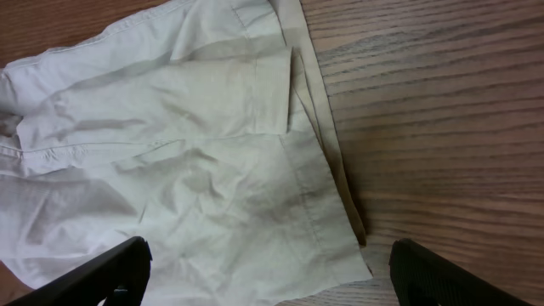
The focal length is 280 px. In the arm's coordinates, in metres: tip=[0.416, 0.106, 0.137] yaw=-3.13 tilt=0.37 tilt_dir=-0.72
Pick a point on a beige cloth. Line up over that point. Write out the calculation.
Beige cloth: at (161, 150)
Going straight down, the gripper lands at: (317, 163)
Gap right in the picture ≈ -0.151 m
Gap up in the picture ≈ 0.003 m
Picture right, in the arm's axes = (cos(yaw), sin(yaw)) = (cos(-3.13), sin(-3.13)) = (-1.000, -0.012)
Picture up, in the arm's axes = (-sin(yaw), cos(yaw)) = (0.012, -1.000)
Move = gap right × picture right + gap up × picture up = -0.151 × (-1.000, -0.012) + 0.003 × (0.012, -1.000) = (0.151, -0.001) m
Goal = tip + move = (0.416, 0.106) + (0.151, -0.001) = (0.567, 0.105) m
Length of the move = √(0.151² + (-0.001)²) = 0.151 m
Lined up to begin with (within 0.02 m)? 0.151 ≥ 0.02, so no
